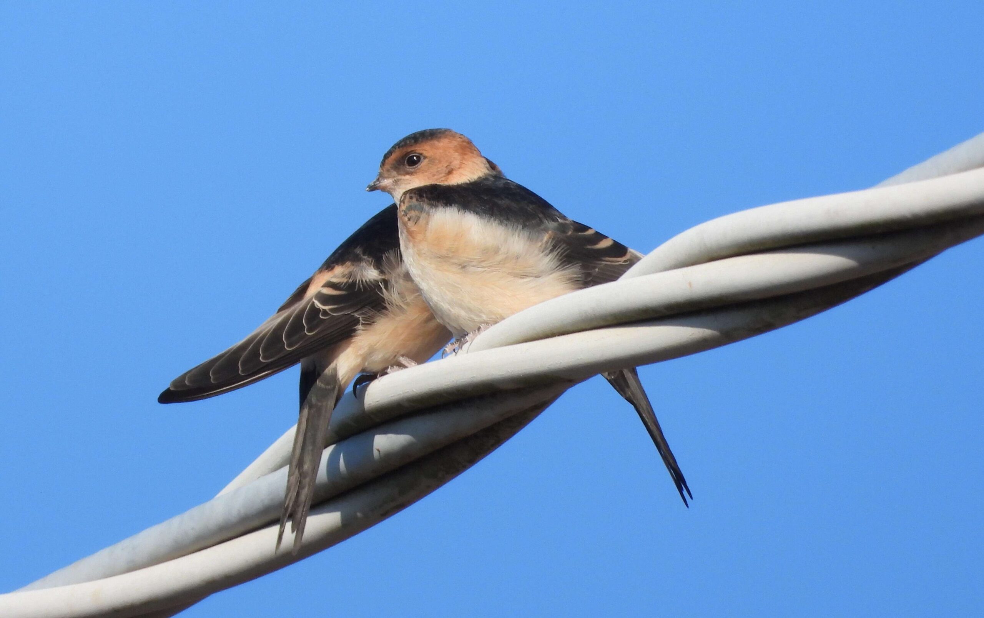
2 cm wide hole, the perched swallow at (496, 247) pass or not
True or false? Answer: False
